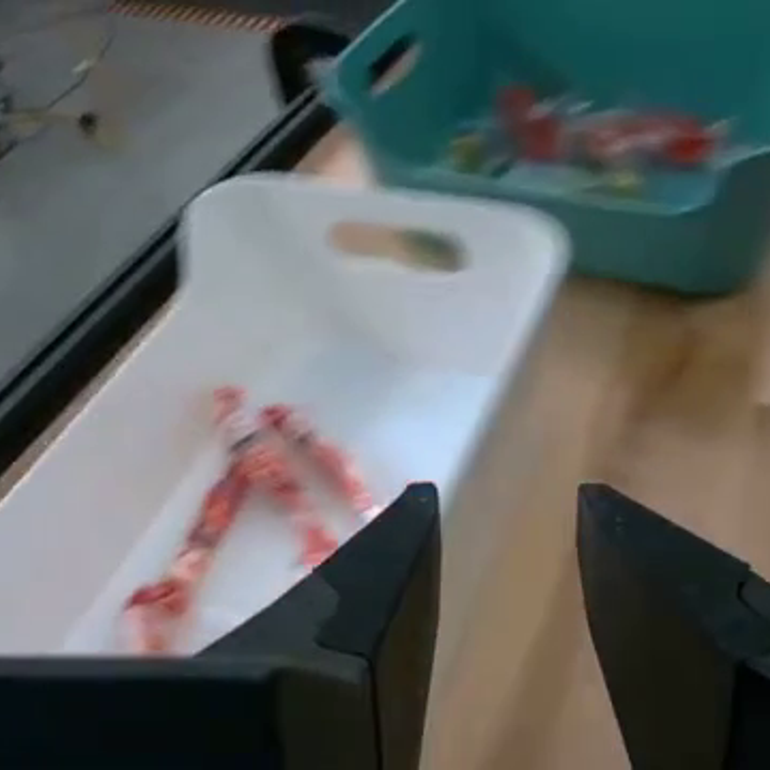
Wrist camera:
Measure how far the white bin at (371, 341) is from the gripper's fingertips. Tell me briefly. Looks like 175 millimetres.
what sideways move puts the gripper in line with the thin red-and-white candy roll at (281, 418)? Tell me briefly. That's 73 millimetres left.
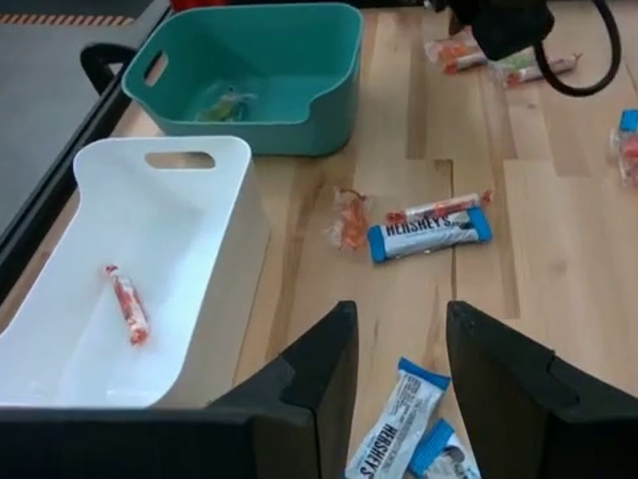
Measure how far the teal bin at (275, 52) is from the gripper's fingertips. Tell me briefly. Looks like 423 millimetres.
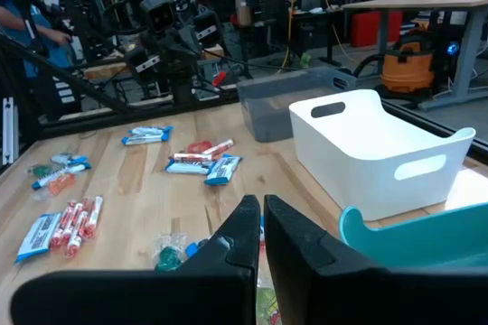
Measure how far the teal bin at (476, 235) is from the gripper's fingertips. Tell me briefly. Looks like 240 millimetres.
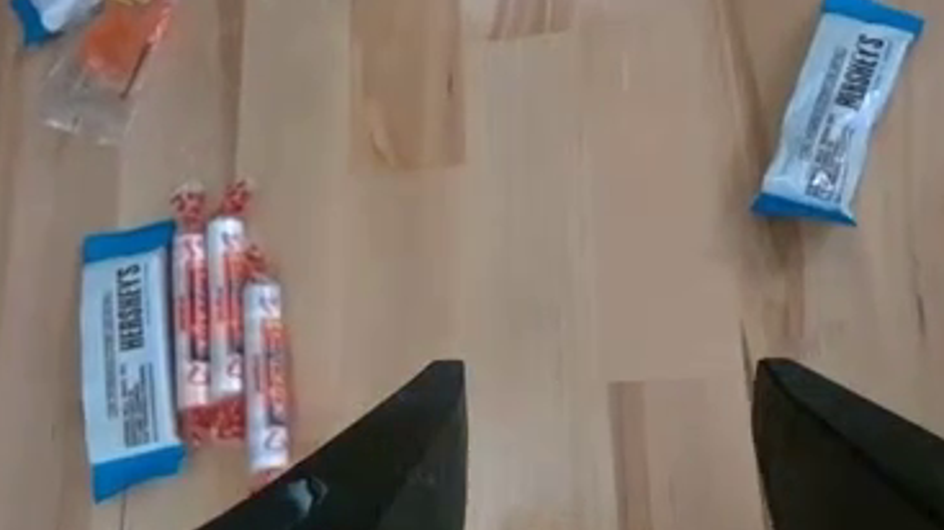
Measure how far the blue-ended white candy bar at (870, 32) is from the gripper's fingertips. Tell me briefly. Looks like 215 millimetres.
